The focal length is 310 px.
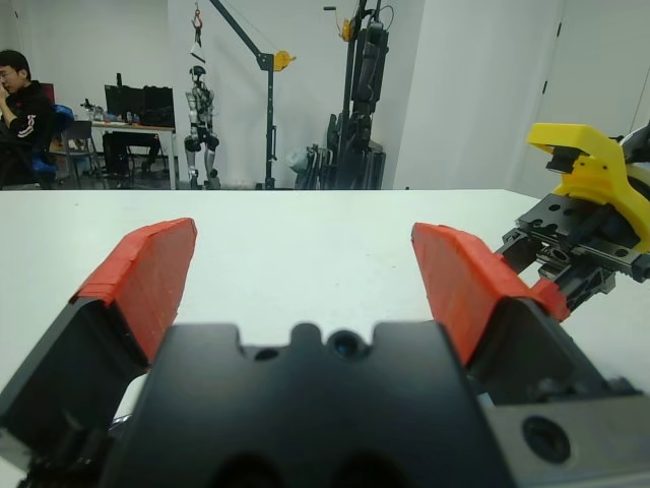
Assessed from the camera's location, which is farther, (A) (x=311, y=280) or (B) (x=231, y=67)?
(B) (x=231, y=67)

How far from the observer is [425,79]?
2.544 m

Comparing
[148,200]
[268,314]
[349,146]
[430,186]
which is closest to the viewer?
[268,314]

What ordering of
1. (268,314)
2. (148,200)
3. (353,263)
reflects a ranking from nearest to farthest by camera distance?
(268,314) → (353,263) → (148,200)

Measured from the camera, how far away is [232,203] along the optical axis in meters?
0.552

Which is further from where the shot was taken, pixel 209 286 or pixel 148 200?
pixel 148 200

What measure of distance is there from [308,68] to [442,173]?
1.591 m

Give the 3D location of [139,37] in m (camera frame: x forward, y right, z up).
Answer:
(2.915, -1.603, 2.111)

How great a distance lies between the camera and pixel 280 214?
0.527 m

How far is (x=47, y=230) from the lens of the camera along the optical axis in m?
0.394

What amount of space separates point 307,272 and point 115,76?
3.718m

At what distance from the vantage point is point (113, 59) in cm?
294.2

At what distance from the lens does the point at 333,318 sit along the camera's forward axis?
26.2 cm

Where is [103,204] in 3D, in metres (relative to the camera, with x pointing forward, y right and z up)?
(0.491, -0.327, 0.082)

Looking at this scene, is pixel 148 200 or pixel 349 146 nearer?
pixel 148 200

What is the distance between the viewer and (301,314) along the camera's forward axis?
26.4cm

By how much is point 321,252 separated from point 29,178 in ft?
6.340

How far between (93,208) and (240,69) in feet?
9.001

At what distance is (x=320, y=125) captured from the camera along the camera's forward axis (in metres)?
3.041

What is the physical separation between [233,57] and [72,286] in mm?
2981

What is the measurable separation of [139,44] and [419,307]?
379.1cm

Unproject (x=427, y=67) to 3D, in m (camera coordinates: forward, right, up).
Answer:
(2.509, 1.000, 1.549)

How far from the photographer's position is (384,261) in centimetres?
38.7
